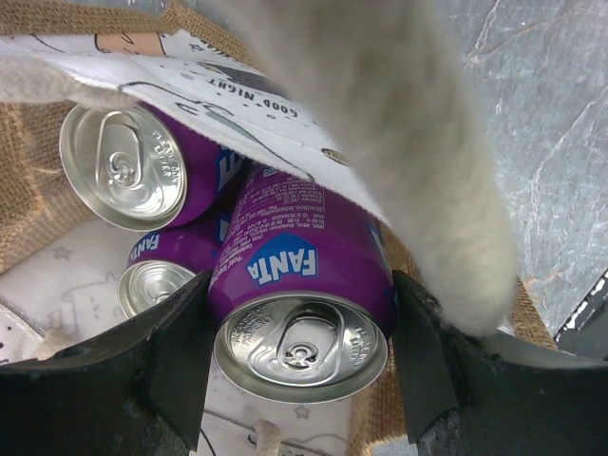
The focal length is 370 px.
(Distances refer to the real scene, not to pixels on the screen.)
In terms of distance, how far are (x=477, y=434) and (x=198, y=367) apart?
7.6 cm

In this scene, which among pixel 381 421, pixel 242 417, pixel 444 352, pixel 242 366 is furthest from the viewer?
pixel 242 417

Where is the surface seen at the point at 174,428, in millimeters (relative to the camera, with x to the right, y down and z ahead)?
(-33, 50, 90)

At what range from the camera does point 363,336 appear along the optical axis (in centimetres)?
10.9

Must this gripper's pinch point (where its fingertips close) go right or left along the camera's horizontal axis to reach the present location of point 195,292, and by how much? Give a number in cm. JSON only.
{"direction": "left", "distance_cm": 3.3}

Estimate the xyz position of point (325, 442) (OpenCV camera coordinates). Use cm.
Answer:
(0.8, 10.4, 17.8)

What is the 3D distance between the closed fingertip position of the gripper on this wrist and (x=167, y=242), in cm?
6.2

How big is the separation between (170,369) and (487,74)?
0.213 m

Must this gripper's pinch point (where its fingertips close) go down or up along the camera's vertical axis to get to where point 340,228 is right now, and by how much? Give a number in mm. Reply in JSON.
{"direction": "up", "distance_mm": 19}

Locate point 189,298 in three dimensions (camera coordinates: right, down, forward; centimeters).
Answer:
(-3.6, 2.1, 11.0)

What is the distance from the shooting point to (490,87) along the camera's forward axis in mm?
208

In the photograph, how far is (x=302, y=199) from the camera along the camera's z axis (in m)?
0.121

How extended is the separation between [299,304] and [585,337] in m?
0.276

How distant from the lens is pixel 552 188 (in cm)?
22.8

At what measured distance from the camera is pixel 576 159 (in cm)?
21.7

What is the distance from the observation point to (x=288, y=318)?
10.5 centimetres

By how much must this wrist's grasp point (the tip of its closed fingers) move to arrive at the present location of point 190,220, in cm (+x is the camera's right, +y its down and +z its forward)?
(-5.1, -2.2, 1.6)

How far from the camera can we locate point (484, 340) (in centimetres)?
8.0

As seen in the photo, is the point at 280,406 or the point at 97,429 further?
the point at 280,406

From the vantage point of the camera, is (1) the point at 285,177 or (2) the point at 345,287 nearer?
(2) the point at 345,287

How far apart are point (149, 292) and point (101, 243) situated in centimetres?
6.8

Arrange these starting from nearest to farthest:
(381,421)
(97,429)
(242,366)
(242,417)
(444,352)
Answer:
(97,429) → (444,352) → (242,366) → (381,421) → (242,417)

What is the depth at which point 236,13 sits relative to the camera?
20.7 centimetres

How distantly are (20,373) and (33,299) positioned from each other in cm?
16.7

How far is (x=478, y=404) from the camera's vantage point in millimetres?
66

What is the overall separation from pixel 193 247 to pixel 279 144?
0.077 metres

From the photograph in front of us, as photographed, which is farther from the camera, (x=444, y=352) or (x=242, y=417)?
(x=242, y=417)
